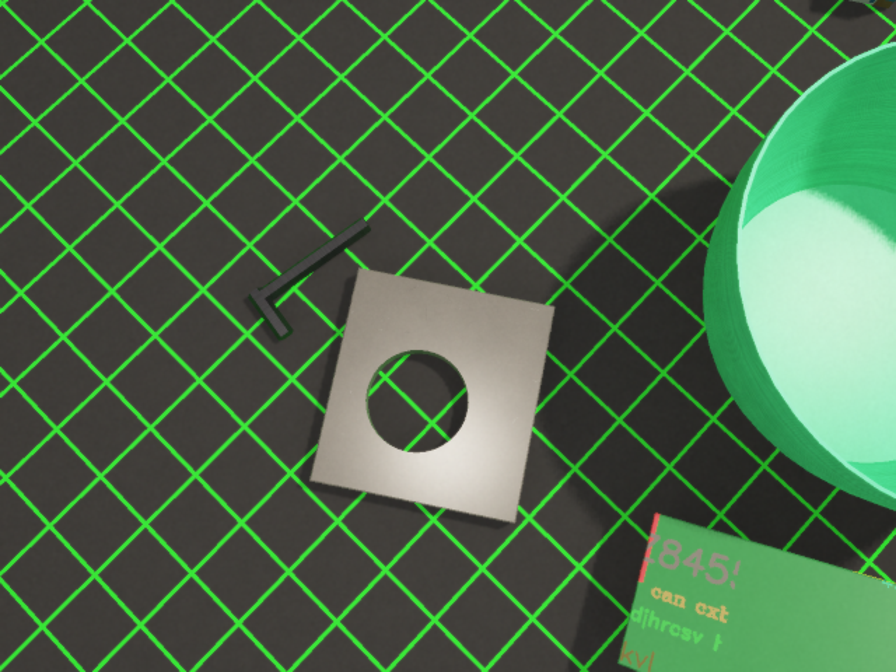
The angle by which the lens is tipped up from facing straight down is 10°.
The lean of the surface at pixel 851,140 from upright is 20°.
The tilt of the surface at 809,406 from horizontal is 0°.
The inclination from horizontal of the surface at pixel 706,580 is 27°.
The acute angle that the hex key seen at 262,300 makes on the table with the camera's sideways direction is 37°.
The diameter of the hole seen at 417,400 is 3.8 centimeters.
